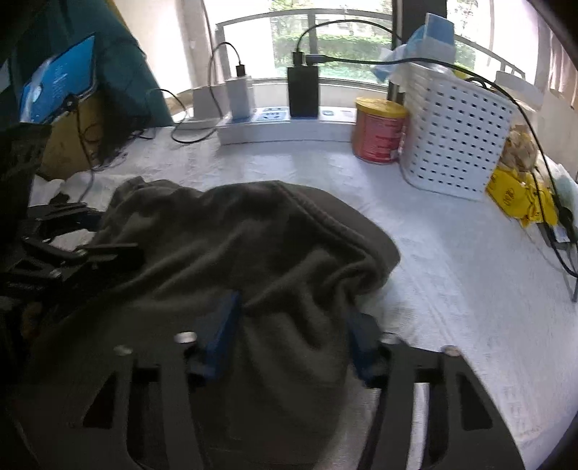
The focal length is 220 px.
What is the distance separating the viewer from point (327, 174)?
19.1cm

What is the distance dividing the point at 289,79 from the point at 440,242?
217mm

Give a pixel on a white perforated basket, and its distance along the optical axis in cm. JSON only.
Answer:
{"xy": [455, 137], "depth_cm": 12.5}

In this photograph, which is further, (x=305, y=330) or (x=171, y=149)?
(x=171, y=149)

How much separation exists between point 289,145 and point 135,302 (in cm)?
21.4

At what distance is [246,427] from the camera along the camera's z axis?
0.230 ft

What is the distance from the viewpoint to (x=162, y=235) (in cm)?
13.5

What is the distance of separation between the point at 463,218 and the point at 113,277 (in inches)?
10.62

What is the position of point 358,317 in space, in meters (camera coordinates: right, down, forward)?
(0.032, 0.035, 0.090)

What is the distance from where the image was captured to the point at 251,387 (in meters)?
0.081

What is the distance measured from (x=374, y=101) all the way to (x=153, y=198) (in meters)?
0.216

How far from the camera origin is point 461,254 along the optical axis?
0.124 meters

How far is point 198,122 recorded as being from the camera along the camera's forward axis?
0.953 ft

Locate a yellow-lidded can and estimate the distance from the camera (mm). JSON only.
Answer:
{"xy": [379, 130], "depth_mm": 177}

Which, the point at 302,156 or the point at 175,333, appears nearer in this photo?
the point at 175,333

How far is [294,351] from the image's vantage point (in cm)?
9.0

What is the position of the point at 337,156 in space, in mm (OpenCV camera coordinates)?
(53, -85, 213)

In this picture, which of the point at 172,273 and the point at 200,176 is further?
the point at 200,176

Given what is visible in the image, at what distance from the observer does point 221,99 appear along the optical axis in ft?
0.965
